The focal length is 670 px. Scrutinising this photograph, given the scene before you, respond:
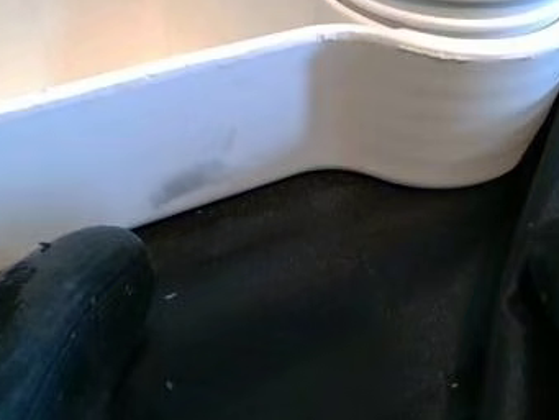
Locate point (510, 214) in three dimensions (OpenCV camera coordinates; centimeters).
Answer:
(4.5, 0.1, 12.8)

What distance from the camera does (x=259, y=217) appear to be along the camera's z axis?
127 millimetres

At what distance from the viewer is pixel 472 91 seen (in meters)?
0.11

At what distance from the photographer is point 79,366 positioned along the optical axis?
72 mm

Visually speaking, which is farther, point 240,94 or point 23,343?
point 240,94

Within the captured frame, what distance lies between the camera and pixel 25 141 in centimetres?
9.4

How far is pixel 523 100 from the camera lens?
0.12 m

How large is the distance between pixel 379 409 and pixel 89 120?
0.06 meters

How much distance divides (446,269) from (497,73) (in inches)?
1.40

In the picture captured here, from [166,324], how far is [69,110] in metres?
0.04

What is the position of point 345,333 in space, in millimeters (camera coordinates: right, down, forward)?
(11, 20, 110)

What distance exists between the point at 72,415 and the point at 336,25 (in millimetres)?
71

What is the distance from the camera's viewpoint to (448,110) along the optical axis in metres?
0.12

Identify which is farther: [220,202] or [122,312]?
[220,202]

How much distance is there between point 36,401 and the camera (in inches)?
2.51

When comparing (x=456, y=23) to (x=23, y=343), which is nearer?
(x=23, y=343)

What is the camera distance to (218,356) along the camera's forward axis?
106mm

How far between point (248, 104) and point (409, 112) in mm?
29

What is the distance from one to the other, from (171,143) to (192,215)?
0.072 ft

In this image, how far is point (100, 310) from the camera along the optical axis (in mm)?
77

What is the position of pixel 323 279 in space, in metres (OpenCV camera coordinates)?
(0.008, 0.012, 0.118)
